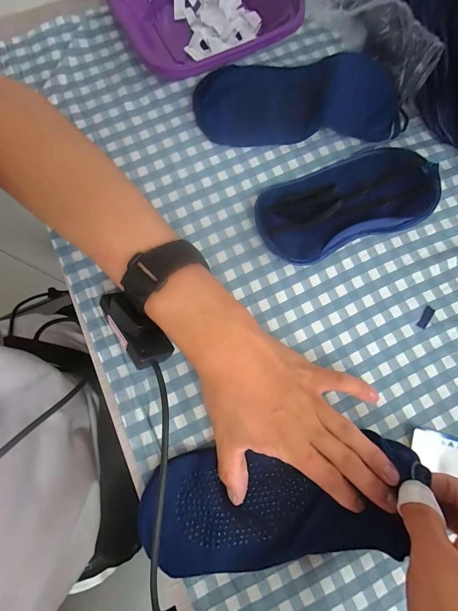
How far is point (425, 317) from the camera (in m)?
0.268
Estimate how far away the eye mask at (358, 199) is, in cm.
28.4
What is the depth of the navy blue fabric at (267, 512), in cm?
22.5
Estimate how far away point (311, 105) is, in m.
0.294
